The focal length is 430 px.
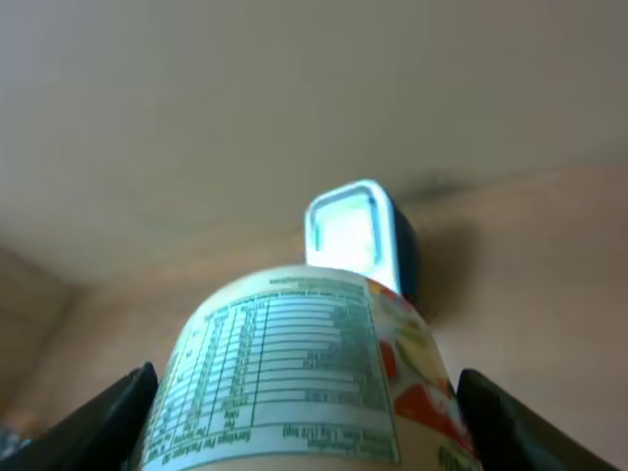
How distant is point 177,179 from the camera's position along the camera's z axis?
530mm

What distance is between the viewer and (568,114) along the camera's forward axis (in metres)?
0.340

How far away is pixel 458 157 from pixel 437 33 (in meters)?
0.129

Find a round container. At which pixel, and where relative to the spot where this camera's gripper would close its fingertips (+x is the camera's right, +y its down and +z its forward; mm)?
[284,373], offset (-3, -12, -26)

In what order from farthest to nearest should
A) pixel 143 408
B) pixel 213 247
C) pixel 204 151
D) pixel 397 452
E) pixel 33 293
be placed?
pixel 33 293 → pixel 213 247 → pixel 204 151 → pixel 143 408 → pixel 397 452

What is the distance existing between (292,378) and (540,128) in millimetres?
365

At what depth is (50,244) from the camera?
79.6 cm

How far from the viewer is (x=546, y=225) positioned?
0.355 m

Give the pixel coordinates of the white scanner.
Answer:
(359, 236)

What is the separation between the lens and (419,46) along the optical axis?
0.319 meters

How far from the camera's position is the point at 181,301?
64.0cm

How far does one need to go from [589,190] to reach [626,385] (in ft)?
0.525

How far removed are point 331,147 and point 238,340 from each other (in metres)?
0.366

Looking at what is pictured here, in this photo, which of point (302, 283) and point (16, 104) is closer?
point (302, 283)

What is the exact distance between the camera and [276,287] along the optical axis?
87 mm

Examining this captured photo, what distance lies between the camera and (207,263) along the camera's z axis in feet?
2.149

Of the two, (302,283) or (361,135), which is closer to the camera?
(302,283)

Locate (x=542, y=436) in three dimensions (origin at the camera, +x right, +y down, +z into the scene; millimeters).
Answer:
(35, 31, 65)

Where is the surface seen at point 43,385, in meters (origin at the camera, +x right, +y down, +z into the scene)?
(-0.496, 0.275, 0.764)
